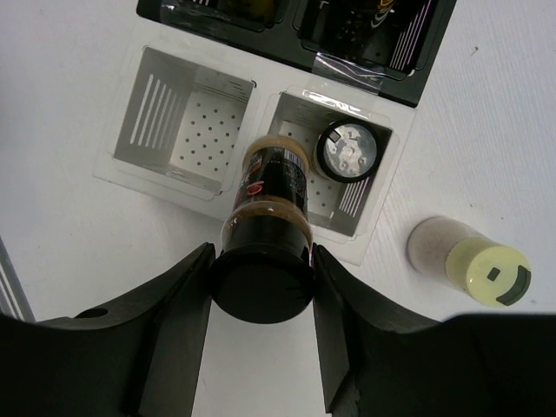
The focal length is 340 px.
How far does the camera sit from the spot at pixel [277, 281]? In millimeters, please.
125 mm
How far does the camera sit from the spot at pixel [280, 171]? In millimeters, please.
168 mm
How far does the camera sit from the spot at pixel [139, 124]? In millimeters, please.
241 mm
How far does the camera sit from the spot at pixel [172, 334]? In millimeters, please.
87 mm
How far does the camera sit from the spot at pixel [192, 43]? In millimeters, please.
213 mm
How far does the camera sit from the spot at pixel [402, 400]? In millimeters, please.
50 mm
